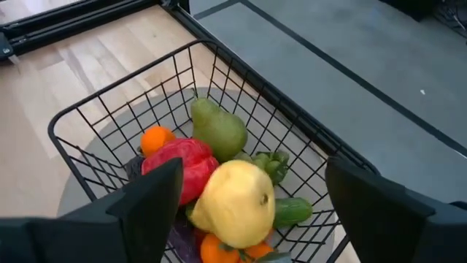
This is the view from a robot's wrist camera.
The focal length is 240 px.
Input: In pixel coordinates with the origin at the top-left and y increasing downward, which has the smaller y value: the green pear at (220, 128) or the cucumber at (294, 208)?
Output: The green pear.
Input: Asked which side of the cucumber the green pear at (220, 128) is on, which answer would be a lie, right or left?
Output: Right.
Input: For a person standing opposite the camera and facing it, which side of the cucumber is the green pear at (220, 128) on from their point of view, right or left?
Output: Right.
